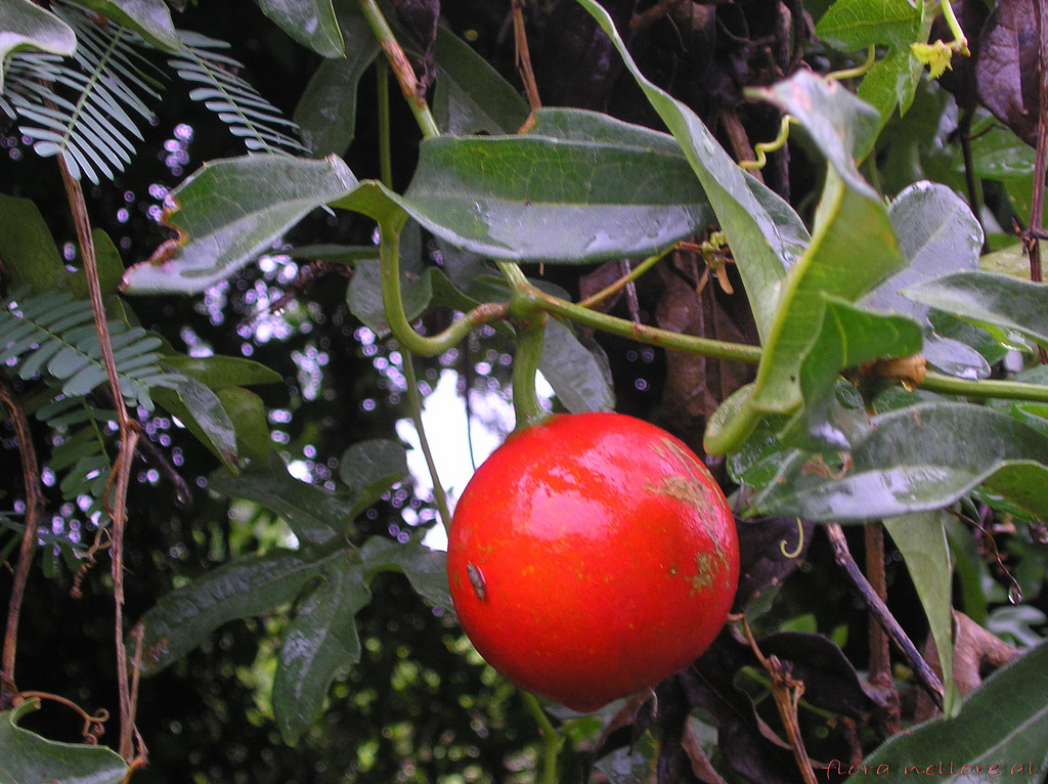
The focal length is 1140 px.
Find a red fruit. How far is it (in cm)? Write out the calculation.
Location: (593, 559)
Edges: (493, 665), (689, 449)
Size in pixels = sqrt((689 - 493)**2 + (665 - 449)**2) = 292 px
Real size ~ 5.0 cm
Distance = focal length * real size / size in pixels = 1140 * 5.0 / 292 = 19.5 cm
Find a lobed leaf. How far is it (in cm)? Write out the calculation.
Location: (318, 646)
Edges: (286, 740), (354, 552)
Size in pixels = sqrt((354 - 286)**2 + (740 - 552)**2) = 200 px
Real size ~ 4.7 cm
Distance = focal length * real size / size in pixels = 1140 * 4.7 / 200 = 26.8 cm
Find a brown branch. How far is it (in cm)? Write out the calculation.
Location: (122, 459)
Edges: (58, 157), (130, 755)
Size in pixels = sqrt((130 - 58)**2 + (755 - 157)**2) = 602 px
Real size ~ 11.8 cm
Distance = focal length * real size / size in pixels = 1140 * 11.8 / 602 = 22.3 cm
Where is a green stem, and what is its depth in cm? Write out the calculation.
Location: (645, 332)
Edges: (531, 302), (759, 358)
Size in pixels = sqrt((759 - 531)**2 + (358 - 302)**2) = 235 px
Real size ~ 4.3 cm
Distance = focal length * real size / size in pixels = 1140 * 4.3 / 235 = 20.9 cm
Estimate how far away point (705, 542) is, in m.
0.199
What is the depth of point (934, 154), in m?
0.356
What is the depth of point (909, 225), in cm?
21.5
